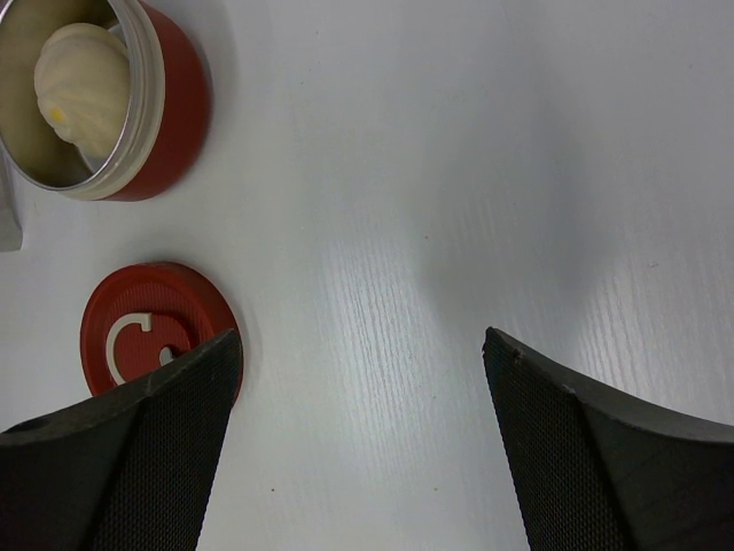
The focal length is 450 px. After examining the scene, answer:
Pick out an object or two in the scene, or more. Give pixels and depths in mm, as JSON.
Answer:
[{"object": "red lid", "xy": [149, 333], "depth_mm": 272}]

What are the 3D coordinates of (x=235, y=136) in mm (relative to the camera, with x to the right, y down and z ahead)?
(-74, -81, 257)

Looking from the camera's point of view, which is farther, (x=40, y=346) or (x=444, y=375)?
(x=40, y=346)

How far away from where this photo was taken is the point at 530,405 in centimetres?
10.7

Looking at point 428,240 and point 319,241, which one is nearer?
point 428,240

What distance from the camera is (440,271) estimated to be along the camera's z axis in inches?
8.73

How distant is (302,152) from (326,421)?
150 mm

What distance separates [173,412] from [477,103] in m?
0.183

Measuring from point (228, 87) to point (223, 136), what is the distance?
0.027 metres

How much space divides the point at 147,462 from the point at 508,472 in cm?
18.4

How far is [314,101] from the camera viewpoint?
23.8cm

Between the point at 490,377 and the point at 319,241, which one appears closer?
the point at 490,377

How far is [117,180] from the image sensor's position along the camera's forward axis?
0.232 meters

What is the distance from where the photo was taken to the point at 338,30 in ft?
0.753

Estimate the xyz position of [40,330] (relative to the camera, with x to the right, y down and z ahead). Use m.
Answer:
(-0.245, 0.040, 0.334)

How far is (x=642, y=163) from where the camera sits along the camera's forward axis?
187mm

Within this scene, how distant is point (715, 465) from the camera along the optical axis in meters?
0.051

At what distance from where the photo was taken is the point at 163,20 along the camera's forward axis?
0.236 meters
